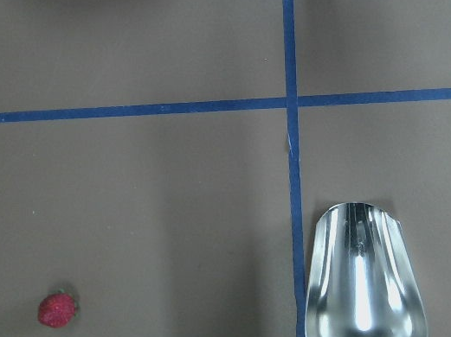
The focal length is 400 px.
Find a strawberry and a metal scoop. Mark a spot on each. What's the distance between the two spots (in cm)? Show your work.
Strawberry: at (57, 308), depth ≈ 36.5 cm
Metal scoop: at (363, 297), depth ≈ 33.6 cm
Offset in the image plane ≈ 27.2 cm
Depth offset = 36.5 - 33.6 = 2.9 cm
Distance = sqrt(offset in the image plane^2 + depth offset^2) = sqrt(27.2^2 + 2.9^2) = 27.4 cm
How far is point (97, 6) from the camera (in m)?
0.389
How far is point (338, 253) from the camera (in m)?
0.346
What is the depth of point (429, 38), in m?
0.357
